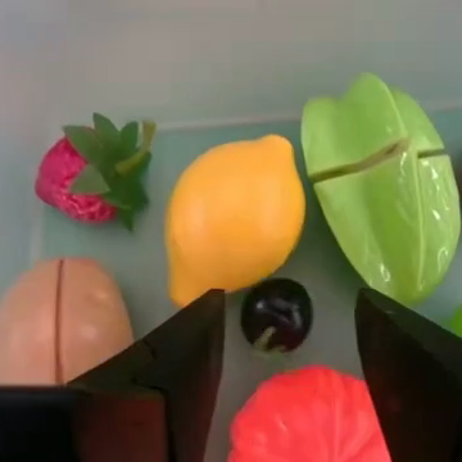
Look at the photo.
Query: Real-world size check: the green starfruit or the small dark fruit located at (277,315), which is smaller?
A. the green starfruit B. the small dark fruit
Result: B
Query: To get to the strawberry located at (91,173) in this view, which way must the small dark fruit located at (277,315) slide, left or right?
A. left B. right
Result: A
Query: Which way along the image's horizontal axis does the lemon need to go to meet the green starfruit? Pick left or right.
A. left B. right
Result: B
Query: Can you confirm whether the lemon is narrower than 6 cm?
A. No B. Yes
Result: B
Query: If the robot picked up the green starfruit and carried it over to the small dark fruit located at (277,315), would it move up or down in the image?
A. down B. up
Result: A
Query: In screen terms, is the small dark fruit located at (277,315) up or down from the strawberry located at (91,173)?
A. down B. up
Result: A
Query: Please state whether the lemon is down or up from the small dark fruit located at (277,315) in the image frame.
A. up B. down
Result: A
